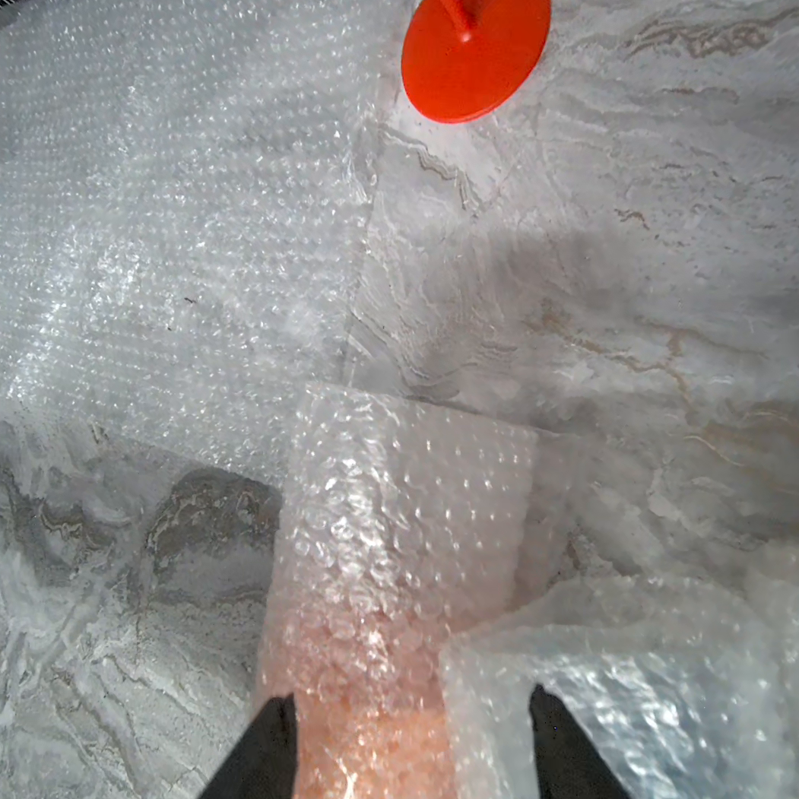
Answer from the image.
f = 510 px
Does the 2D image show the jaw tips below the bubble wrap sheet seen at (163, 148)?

yes

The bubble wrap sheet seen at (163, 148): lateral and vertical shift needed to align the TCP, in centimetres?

17.0 left, 9.8 up

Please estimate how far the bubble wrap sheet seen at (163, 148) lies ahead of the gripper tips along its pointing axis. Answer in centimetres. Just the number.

31.1

